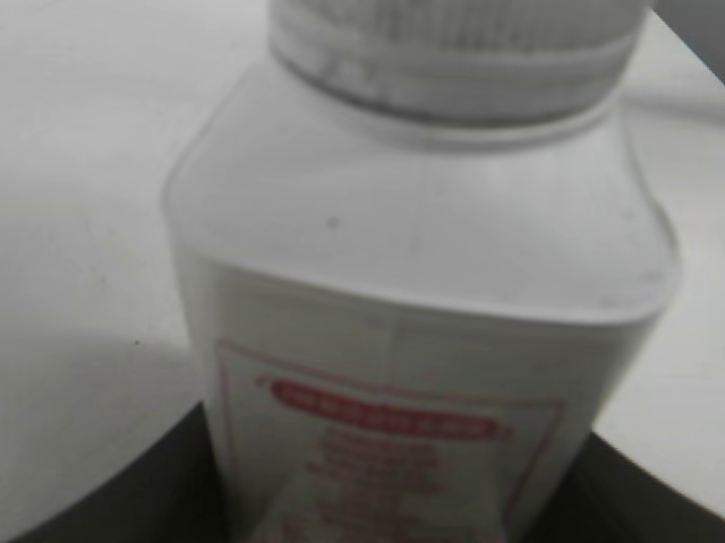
Prompt: Give me the depth of the surface at column 670, row 408. Report lengths in inches.
Response: Approximately 6.3 inches

Prompt: depth check: the surface at column 158, row 427 vs the surface at column 67, row 46, which is farther
Response: The surface at column 67, row 46

Prompt: Would the surface at column 590, row 462 be more than 2 inches from the camera in this shot?
Response: Yes

Prompt: the depth at the surface at column 95, row 86? Report lengths in inches.
Response: Approximately 9.7 inches

Prompt: Straight-line distance, the surface at column 67, row 46 to the surface at column 670, row 408? Report lengths in inches.
Response: Approximately 11.5 inches

Prompt: The surface at column 629, row 199 is how far from the camera? Report lengths in inches.
Response: Approximately 9.2 inches

